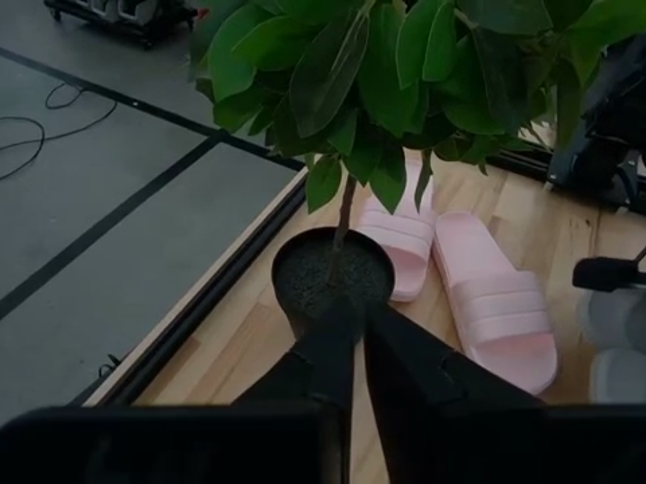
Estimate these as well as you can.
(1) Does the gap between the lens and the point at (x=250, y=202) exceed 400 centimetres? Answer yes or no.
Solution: No
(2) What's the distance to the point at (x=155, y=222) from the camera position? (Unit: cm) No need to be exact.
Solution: Roughly 184 centimetres
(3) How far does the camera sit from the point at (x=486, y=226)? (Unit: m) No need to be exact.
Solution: Roughly 0.63 metres
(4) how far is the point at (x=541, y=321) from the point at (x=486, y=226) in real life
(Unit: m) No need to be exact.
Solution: Roughly 0.20 metres
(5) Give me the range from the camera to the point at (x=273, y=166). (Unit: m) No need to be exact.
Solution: Roughly 2.13 metres
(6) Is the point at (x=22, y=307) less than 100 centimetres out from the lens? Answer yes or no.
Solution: No
